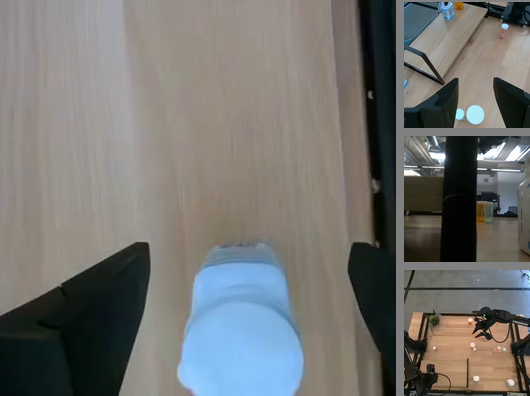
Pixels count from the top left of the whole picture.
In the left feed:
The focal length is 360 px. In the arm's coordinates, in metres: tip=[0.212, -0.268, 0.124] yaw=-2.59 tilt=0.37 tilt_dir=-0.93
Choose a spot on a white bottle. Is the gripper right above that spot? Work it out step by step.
White bottle: at (240, 337)
Going straight down, the gripper lands at: (241, 243)
Error right in the image ≈ -0.002 m
Error up in the image ≈ -0.025 m
Image right, in the arm's axes = (cos(yaw), sin(yaw)) = (cos(-2.59), sin(-2.59)) = (-0.852, -0.524)
Image up, in the arm's axes = (-sin(yaw), cos(yaw)) = (0.524, -0.852)
Move = error right * image right + error up * image up = -0.002 * (-0.852, -0.524) + (-0.025) * (0.524, -0.852) = (-0.011, 0.022) m
Goal = tip + move = (0.212, -0.268) + (-0.011, 0.022) = (0.201, -0.246) m
Length of the move = sqrt((-0.011)^2 + 0.022^2) = 0.025 m
Lined up (within 0.02 m)? 0.025 >= 0.02, so no
